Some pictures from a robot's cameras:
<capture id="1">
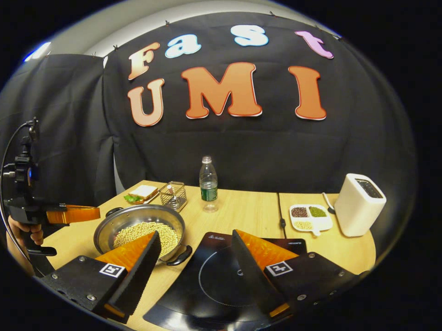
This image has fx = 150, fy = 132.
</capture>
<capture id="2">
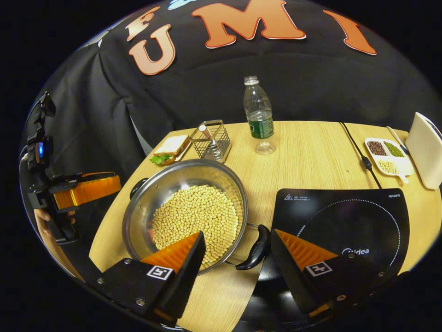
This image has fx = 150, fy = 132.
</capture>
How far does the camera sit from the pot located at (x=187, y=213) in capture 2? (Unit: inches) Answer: around 11.6 inches
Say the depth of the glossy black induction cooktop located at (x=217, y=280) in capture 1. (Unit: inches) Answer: around 8.4 inches
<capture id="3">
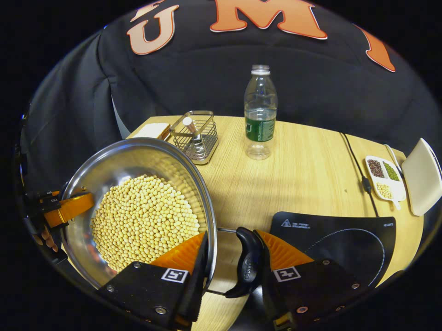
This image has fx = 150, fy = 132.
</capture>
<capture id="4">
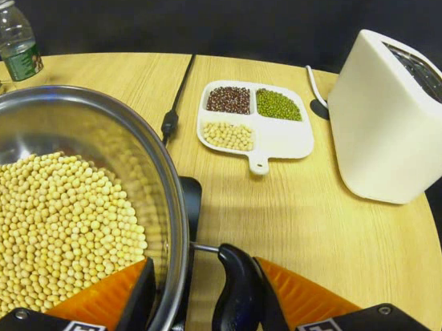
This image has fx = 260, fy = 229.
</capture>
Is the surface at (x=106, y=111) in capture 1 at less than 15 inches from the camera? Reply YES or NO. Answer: NO
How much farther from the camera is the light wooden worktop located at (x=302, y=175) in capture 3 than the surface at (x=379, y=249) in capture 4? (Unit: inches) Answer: 2.2 inches
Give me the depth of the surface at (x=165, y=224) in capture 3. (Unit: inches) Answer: around 6.9 inches
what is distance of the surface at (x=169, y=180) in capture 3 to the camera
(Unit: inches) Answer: around 8.5 inches
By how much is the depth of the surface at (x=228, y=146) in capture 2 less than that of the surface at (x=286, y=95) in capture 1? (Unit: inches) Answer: 3.2 inches
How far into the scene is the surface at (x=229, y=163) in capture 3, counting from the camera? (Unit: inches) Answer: around 13.9 inches
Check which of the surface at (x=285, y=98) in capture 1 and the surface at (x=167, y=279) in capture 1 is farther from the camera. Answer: the surface at (x=285, y=98) in capture 1
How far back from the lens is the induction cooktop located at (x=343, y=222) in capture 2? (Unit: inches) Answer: around 6.1 inches
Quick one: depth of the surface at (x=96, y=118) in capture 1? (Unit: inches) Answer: around 28.0 inches
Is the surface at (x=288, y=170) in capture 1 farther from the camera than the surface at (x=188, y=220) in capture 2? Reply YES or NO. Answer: YES
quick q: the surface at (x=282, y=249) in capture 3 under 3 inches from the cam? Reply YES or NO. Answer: NO
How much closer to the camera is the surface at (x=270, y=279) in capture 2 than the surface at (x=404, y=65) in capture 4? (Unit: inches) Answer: 4.2 inches
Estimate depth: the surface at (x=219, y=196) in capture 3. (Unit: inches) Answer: around 11.6 inches
